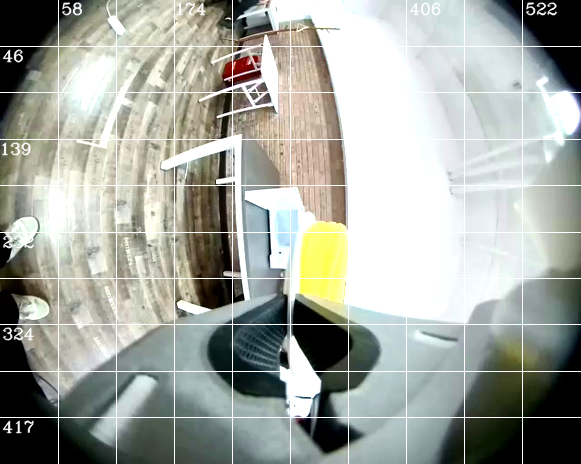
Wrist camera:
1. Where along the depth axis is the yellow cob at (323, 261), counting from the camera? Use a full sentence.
The depth at the yellow cob at (323, 261) is 13.2 centimeters.
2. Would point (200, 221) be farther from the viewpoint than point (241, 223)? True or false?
True
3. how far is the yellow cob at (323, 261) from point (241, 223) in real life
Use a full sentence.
The segment joining point (241, 223) and the yellow cob at (323, 261) has a length of 58.7 centimeters.
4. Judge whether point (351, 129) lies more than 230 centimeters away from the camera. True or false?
False
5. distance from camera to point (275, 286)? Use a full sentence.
The estimated depth of point (275, 286) from the camera is 110.7 centimeters.
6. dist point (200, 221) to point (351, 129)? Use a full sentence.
Point (200, 221) and point (351, 129) are 176.8 centimeters apart.
